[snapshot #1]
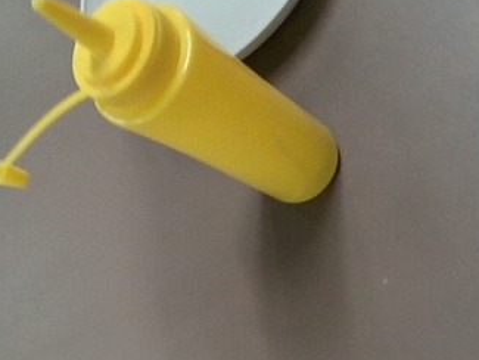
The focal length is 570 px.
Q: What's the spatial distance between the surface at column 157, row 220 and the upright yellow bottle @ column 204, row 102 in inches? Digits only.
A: 6.5
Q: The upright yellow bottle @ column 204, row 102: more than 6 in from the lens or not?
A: Yes.
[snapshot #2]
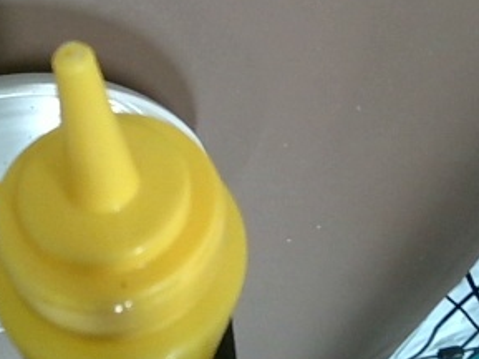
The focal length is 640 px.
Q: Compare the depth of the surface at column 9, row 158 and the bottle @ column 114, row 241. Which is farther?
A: surface at column 9, row 158
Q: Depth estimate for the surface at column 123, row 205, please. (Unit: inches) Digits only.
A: 4.0
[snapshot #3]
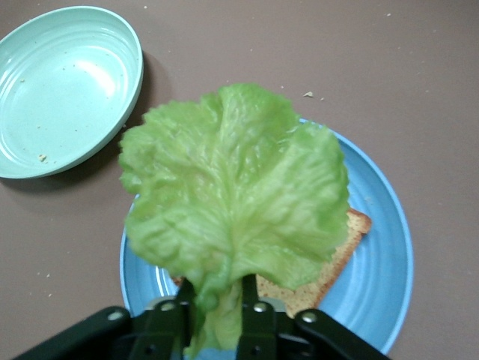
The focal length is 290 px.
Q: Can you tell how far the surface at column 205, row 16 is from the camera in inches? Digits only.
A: 12.7
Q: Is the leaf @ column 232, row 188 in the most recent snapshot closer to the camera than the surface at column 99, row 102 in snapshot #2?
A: No.
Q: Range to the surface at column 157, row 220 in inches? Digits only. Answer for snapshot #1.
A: 14.1
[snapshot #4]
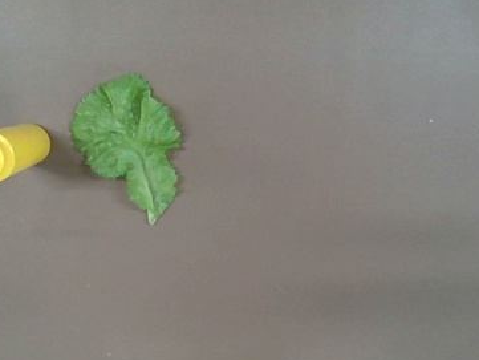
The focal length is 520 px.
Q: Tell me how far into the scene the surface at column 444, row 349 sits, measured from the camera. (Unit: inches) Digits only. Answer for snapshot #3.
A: 7.3
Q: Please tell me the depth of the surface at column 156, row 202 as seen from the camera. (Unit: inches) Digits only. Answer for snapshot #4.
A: 23.5
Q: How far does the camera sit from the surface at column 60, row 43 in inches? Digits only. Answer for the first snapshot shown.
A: 18.1
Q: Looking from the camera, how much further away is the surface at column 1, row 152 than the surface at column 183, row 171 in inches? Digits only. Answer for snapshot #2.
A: 7.9
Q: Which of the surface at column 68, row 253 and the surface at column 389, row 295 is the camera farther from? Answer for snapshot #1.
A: surface at column 68, row 253
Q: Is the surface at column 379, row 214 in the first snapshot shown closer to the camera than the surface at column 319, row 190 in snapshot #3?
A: No.
